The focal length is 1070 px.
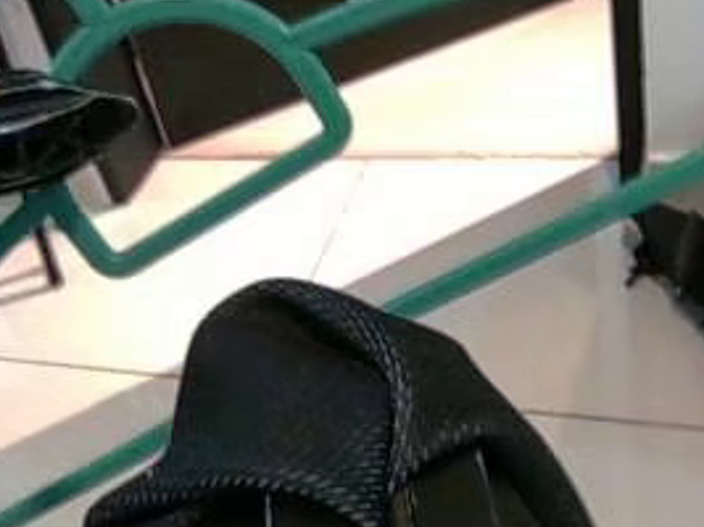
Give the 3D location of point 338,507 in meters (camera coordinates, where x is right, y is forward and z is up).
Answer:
(-0.001, 0.077, -0.017)

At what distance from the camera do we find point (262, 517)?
0.08 meters

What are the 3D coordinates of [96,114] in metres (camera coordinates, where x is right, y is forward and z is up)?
(-0.059, 0.242, 0.035)

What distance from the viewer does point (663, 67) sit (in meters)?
1.18

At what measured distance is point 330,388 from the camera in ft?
0.29

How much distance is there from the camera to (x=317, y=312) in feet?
0.33

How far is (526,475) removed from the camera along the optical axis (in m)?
0.09

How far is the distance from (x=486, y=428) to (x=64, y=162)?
18.0 centimetres

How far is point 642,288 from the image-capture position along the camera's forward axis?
3.912 feet

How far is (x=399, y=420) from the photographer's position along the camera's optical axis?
8.3 centimetres

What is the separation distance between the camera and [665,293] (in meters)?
1.19

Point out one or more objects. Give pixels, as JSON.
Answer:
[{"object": "green hanger", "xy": [330, 101]}]
